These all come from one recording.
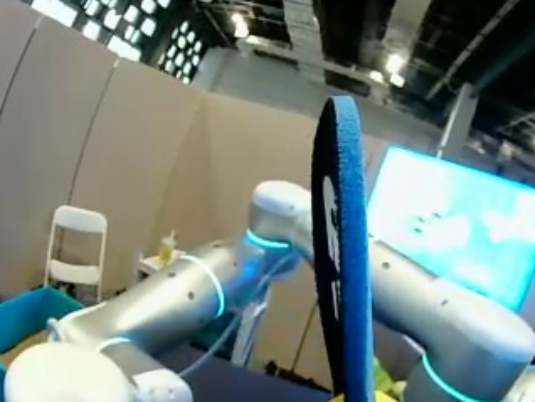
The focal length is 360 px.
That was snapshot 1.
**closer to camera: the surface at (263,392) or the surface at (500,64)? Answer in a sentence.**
The surface at (263,392) is in front.

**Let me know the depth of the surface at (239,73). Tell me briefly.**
Roughly 29.0 feet.

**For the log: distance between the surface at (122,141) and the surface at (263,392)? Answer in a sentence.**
That's roughly 7.2 feet.

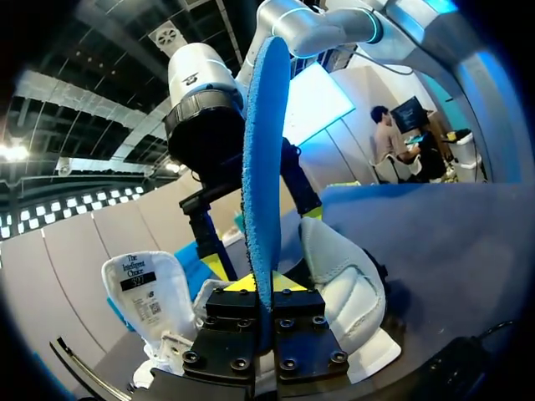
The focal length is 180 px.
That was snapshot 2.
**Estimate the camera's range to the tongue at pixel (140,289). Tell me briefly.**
0.4 feet.

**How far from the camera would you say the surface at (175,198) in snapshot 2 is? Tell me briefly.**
8.2 feet or so.

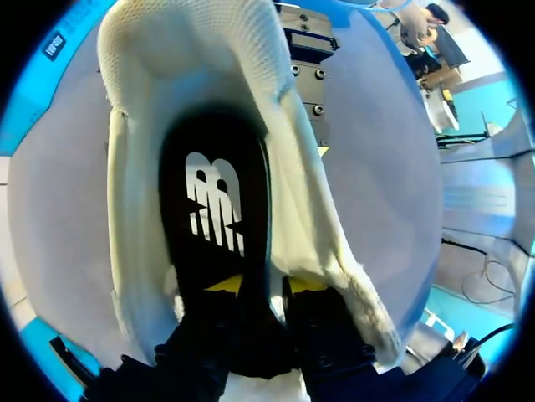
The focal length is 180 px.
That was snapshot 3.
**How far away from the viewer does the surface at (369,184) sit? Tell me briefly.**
Close to 0.5 feet.

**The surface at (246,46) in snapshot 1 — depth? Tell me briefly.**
Depth: 28.6 feet.

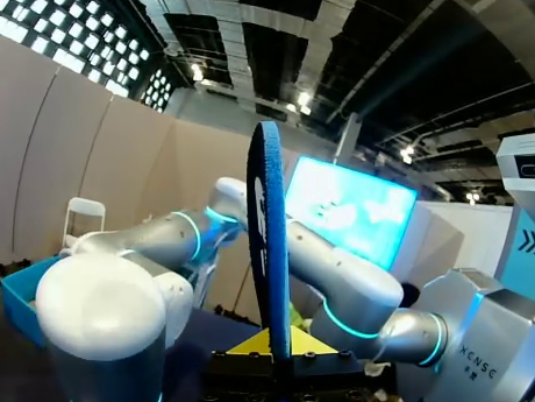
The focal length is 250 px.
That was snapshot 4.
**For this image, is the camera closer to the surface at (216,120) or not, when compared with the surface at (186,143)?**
no

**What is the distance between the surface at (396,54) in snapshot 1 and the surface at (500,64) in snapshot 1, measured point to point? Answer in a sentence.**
The distance is about 7.2 feet.

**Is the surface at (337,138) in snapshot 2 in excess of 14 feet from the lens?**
no

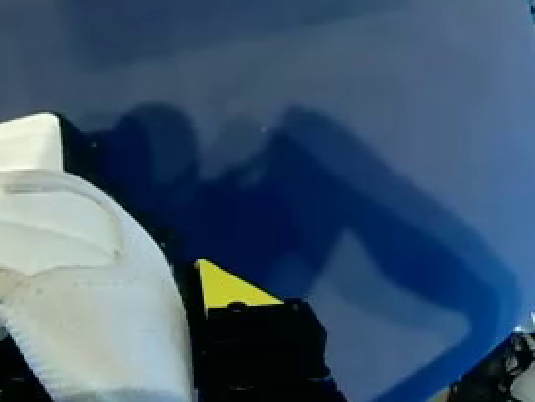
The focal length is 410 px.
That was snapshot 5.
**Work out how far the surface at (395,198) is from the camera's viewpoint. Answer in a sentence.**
The depth is 1.4 feet.

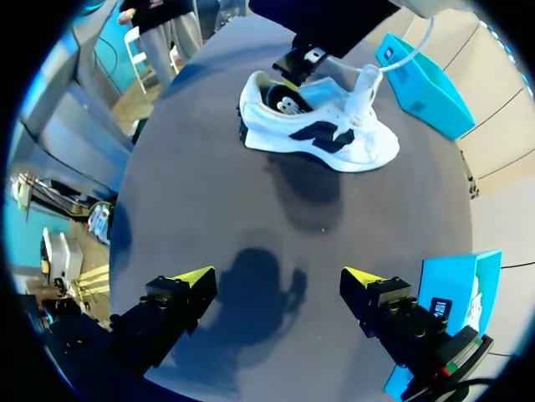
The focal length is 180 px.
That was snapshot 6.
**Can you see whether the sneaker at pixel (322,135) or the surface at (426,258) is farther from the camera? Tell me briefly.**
Farther: the surface at (426,258)

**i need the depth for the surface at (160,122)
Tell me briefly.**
About 0.9 feet.

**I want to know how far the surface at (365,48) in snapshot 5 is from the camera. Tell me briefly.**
Maybe 1.3 feet.

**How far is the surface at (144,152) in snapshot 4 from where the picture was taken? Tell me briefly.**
Estimated at 8.3 feet.

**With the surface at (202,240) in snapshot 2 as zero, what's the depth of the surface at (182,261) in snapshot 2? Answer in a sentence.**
The surface at (182,261) in snapshot 2 is 1.1 feet farther back.

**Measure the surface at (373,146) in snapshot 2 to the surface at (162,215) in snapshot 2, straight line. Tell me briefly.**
Estimated: 9.8 feet.

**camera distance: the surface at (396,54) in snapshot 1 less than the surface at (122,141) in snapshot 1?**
no

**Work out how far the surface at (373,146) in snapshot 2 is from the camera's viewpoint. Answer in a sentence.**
It's 5.6 feet away.

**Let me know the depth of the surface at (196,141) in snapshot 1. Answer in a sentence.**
The camera is 9.3 feet from the surface at (196,141) in snapshot 1.

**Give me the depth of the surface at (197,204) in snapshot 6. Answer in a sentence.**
It's 0.8 feet away.

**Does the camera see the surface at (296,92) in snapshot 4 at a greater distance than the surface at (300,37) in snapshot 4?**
yes

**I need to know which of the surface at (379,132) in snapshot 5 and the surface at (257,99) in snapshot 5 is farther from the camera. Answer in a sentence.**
The surface at (379,132) in snapshot 5 is further.

